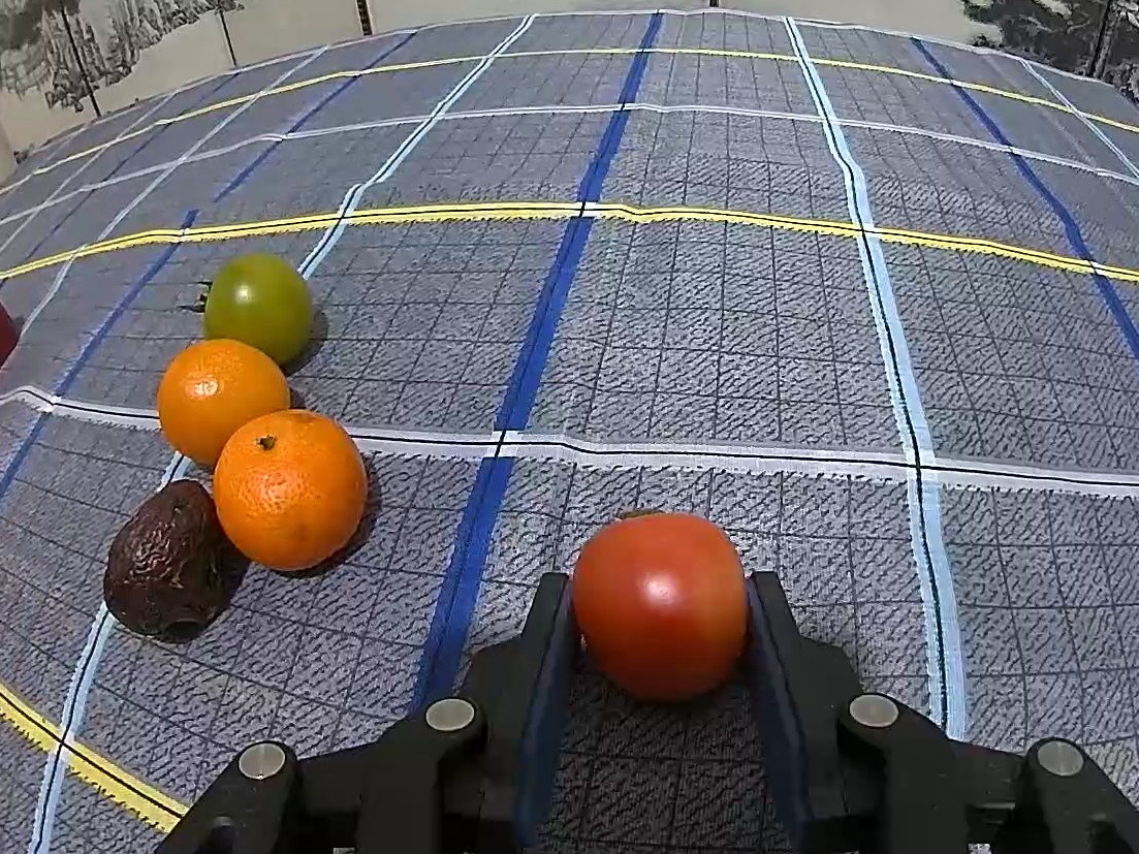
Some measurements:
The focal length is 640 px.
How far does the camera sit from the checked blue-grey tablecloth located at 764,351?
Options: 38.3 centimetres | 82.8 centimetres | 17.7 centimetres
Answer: 17.7 centimetres
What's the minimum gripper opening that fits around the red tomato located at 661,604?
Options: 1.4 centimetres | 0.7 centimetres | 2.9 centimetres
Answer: 2.9 centimetres
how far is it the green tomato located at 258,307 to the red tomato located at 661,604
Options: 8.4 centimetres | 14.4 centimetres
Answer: 14.4 centimetres
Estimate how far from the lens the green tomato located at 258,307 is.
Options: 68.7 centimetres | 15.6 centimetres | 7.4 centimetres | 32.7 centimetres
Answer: 15.6 centimetres
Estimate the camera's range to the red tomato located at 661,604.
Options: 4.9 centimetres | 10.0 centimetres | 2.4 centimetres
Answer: 10.0 centimetres
